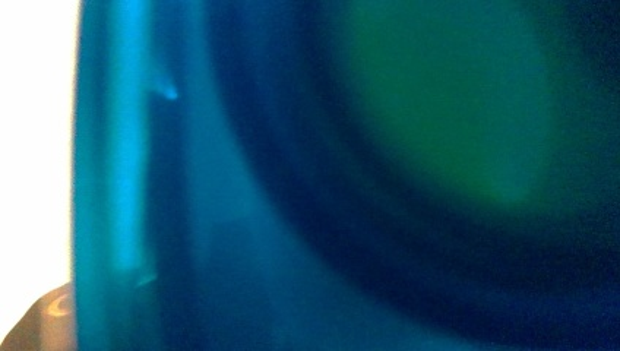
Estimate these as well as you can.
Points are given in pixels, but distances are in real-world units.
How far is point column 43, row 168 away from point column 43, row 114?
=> roughly 3.8 centimeters
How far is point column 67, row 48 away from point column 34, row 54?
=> roughly 2.4 centimeters
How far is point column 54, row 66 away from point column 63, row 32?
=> roughly 2.7 centimeters
